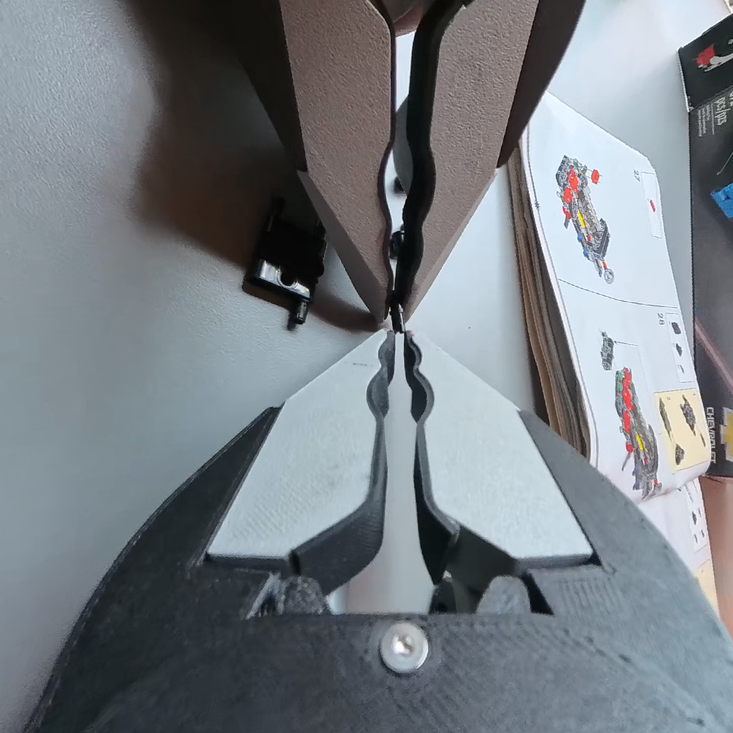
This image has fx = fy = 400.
less depth (pixel x=530, y=437 vs pixel x=369, y=253): Pixel x=530, y=437
line length the pin near x=397, y=315 to pixel x=283, y=497: 9.0 centimeters
z offset the pin near x=397, y=315 from pixel x=283, y=497: 7.4 centimeters
